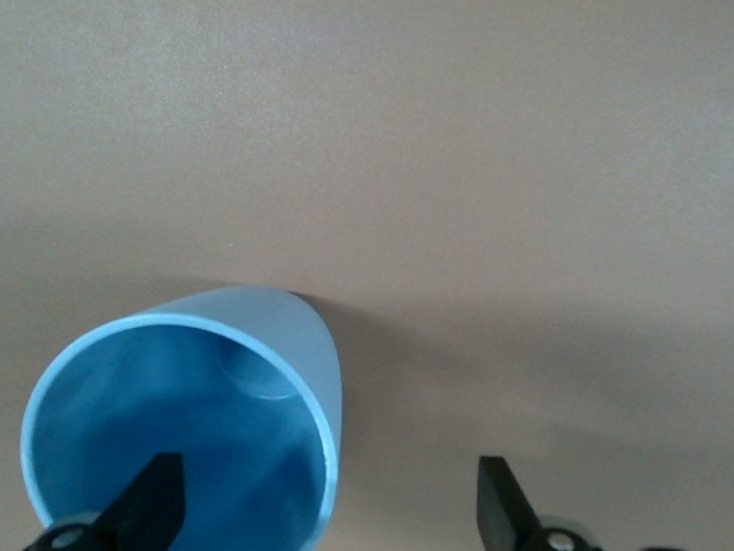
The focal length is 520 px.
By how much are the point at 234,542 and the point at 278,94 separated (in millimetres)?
164

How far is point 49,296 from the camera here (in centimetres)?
22.5

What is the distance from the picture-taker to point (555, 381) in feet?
0.733

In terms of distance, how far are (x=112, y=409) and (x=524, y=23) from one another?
0.205 meters

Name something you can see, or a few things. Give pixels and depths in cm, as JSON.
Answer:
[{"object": "cup", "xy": [194, 426], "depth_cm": 19.3}]

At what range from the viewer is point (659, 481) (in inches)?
8.99

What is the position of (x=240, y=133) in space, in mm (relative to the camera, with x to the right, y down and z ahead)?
(-52, -59, 213)

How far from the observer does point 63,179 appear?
8.57 inches

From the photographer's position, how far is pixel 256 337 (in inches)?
4.72

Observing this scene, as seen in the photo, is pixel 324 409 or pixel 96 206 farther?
pixel 96 206

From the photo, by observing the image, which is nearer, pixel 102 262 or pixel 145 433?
pixel 145 433

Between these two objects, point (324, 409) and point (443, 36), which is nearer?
point (324, 409)

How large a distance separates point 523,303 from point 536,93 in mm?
86

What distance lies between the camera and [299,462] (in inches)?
7.18

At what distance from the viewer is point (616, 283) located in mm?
217

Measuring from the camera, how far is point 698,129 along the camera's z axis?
20.7 cm

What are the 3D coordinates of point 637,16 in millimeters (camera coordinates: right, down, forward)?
(107, -102, 202)

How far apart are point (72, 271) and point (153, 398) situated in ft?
0.272
